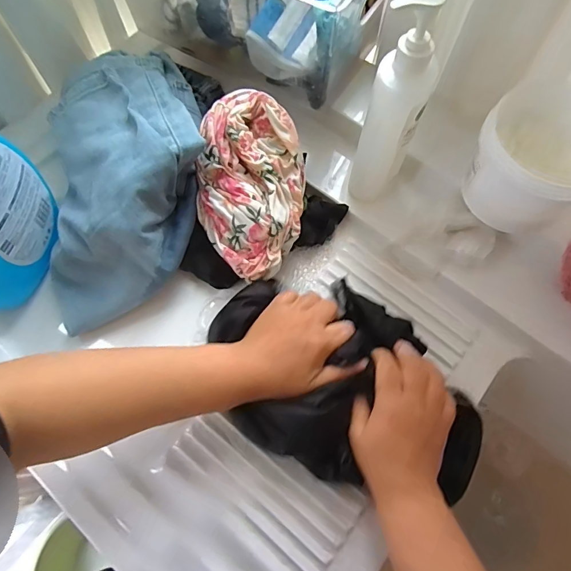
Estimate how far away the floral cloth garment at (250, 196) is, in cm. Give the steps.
Edge pixels: (250, 89), (250, 281)
Real size: about 21.1 cm
Size in pixels = 281 - 89 = 192 px
Focal length: about 410 px
Depth = focal length * real size / size in pixels = 410 * 21.1 / 192 = 45.1 cm
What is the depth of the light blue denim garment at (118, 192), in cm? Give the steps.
Edge pixels: (118, 51), (118, 318)
Real size: about 30.4 cm
Size in pixels = 318 - 51 = 267 px
Depth = focal length * real size / size in pixels = 410 * 30.4 / 267 = 46.7 cm
